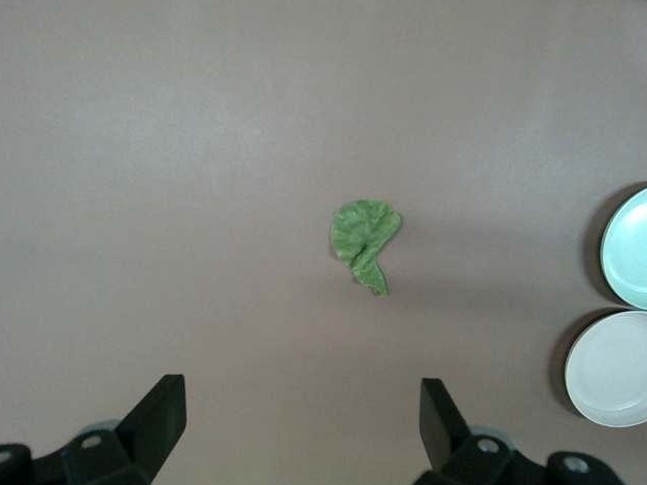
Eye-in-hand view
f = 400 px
please estimate depth for pixel [47, 106]
(in meters) Just the number.
Answer:
0.565
Give me the direct distance from pixel [47, 106] to pixel [571, 402]. (in meters) Just the number.
Answer:
0.926
Is distance camera to pixel [384, 150] smaller than 1 m? (yes/no)
Answer:
Yes
Quick sanity check: pixel [15, 301] more than 0.41 m out from the camera? (yes/no)
Answer:
Yes
how far away is pixel [506, 107] from the camera in this shot
(in meters) Just the number.
Answer:
0.576
